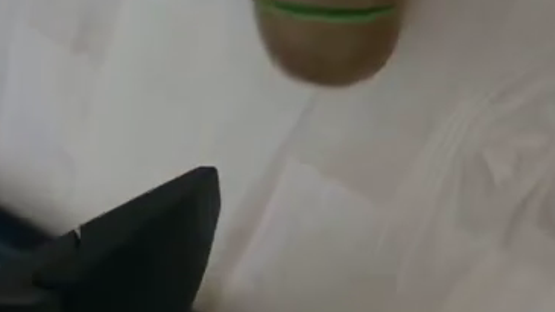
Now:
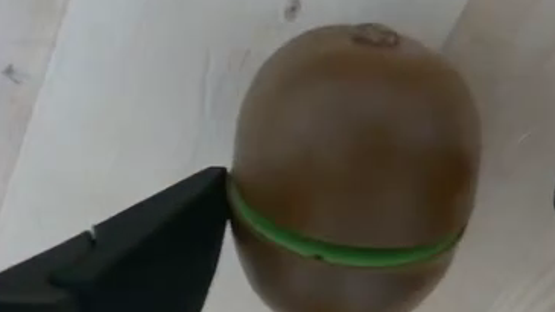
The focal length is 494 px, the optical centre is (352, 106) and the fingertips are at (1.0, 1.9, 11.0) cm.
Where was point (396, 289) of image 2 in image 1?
[362, 46]
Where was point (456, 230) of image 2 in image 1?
[393, 1]
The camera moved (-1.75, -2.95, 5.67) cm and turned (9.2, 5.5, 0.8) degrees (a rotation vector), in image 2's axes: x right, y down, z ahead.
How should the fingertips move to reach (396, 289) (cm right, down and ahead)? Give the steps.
In image 1: (362, 46)
Lens distortion: small
Corrected for the turn = (362, 46) rotated by (-9.2, -5.5, -0.8) degrees = (314, 126)
Disparity in y = 126 − 289 = -163 px
Pixels from centre = 126 − 106 = 20 px
Depth = (focal length × move down − pixels from centre × move ahead) ÷ disparity = (494 × (-2.95) − 20 × 5.67) ÷ (-163) = (-1457.3 − 113.4) ÷ (-163) = -1570.7 ÷ (-163) = 9.6 cm
Right of the camera = (x − centre x) × depth ÷ focal length = (396 − 352) × 9.6 ÷ 494 = 0.9 cm
Down from the camera = (y − centre y) × depth ÷ focal length = (289 − 106) × 9.6 ÷ 494 = 3.6 cm
Offset = (right, down, depth) − fingertips = (0.9, 3.6, 9.6) − (1.0, 1.9, 11.0) = (-0.1, 1.7, -1.4) cm
Between the fingers? maybe
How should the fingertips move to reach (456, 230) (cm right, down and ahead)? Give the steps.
In image 1: (393, 1)
Lens distortion: small
Corrected for the turn = (393, 1) rotated by (-9.2, -5.5, -0.8) degrees = (344, 82)
Disparity in y = 82 − 230 = -148 px
Pixels from centre = 82 − 106 = -24 px
Depth = (focal length × move down − pixels from centre × move ahead) ÷ disparity = (494 × (-2.95) − (-24) × 5.67) ÷ (-148) = (-1457.3 − (-136.08)) ÷ (-148) = -1321.22 ÷ (-148) = 8.9 cm
Right of the camera = (x − centre x) × depth ÷ focal length = (456 − 352) × 8.9 ÷ 494 = 1.9 cm
Down from the camera = (y − centre y) × depth ÷ focal length = (230 − 106) × 8.9 ÷ 494 = 2.2 cm
Offset = (right, down, depth) − fingertips = (1.9, 2.2, 8.9) − (1.0, 1.9, 11.0) = (0.9, 0.3, -2.1) cm
Between the fingers? yes
